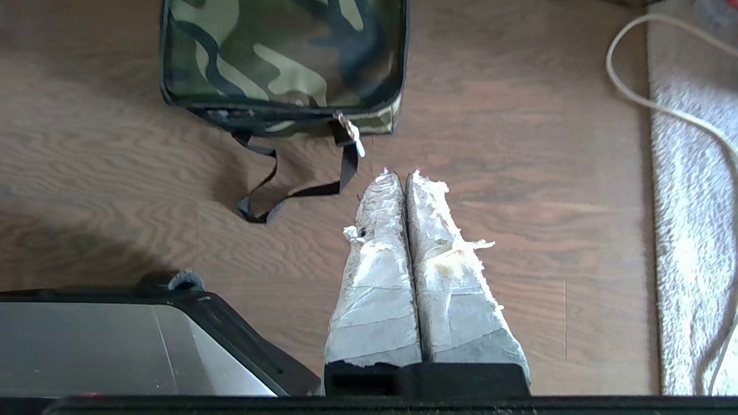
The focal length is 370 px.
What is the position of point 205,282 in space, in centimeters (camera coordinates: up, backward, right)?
(-12.3, -63.8, -28.4)

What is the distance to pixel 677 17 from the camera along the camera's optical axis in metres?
0.607

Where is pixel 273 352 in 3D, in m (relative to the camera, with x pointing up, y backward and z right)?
(-0.170, -0.447, -0.117)

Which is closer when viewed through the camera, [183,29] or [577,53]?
[183,29]

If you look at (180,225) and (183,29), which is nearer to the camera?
(183,29)

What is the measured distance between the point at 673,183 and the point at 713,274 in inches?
6.42

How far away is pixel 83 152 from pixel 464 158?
67.0 centimetres

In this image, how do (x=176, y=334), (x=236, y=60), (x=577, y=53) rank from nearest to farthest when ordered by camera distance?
(x=176, y=334) → (x=236, y=60) → (x=577, y=53)

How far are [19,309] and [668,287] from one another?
0.882 m

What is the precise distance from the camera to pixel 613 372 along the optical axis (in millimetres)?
603

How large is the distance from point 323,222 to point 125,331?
321 mm

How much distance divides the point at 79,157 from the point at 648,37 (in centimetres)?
100.3

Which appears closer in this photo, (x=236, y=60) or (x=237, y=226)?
(x=236, y=60)

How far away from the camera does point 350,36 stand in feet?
1.536

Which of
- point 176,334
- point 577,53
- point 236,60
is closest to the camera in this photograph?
point 176,334

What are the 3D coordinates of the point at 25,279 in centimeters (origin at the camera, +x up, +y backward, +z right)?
(-12.0, -65.3, -60.9)

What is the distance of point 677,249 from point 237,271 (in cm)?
73.2

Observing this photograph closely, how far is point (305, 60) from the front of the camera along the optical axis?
46.8 centimetres

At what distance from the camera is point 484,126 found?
2.046ft

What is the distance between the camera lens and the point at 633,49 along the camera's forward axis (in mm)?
614

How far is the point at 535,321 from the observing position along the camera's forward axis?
0.605 m

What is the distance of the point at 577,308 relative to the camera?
1.978 ft

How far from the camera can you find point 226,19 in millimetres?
466
